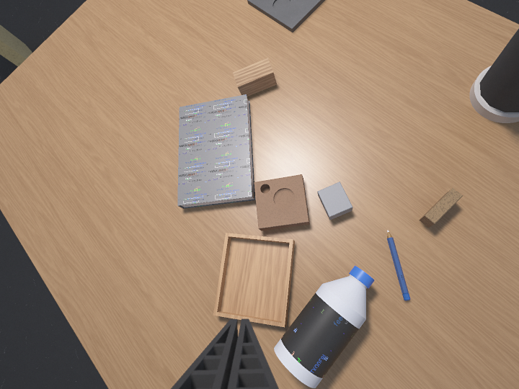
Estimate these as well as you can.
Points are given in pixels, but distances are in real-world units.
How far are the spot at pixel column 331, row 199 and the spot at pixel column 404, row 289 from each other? around 0.15 metres
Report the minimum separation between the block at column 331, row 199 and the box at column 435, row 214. around 0.09 metres
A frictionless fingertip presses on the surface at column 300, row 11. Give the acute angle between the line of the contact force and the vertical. around 0°
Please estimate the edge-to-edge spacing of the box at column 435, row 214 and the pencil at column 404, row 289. around 0.04 metres
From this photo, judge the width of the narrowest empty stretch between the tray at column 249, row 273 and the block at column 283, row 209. around 0.01 metres
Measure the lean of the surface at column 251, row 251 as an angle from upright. around 90°
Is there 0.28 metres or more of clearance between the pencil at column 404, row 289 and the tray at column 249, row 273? no
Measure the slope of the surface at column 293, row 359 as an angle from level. around 14°
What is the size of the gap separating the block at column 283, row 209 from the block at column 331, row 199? around 0.02 metres
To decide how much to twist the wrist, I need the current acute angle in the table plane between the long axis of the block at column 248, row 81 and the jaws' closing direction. around 15°
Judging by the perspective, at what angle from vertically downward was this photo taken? around 20°
